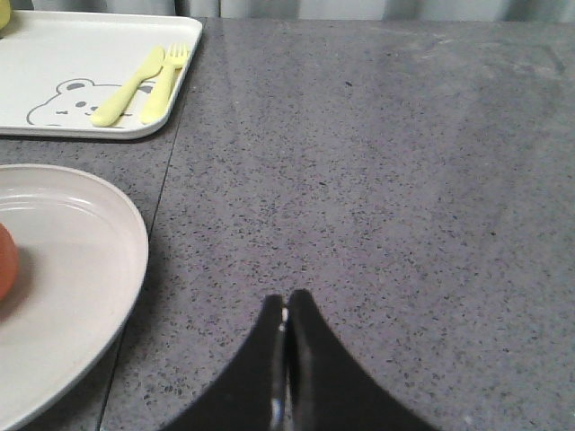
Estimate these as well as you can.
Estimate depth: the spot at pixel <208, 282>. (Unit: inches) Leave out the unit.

10.8

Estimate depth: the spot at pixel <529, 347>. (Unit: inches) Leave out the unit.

9.8

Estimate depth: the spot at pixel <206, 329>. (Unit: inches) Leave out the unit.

9.8

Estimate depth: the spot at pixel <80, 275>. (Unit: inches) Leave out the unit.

10.9

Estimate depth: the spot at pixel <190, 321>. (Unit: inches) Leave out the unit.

10.0

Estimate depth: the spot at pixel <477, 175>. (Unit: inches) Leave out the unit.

14.4

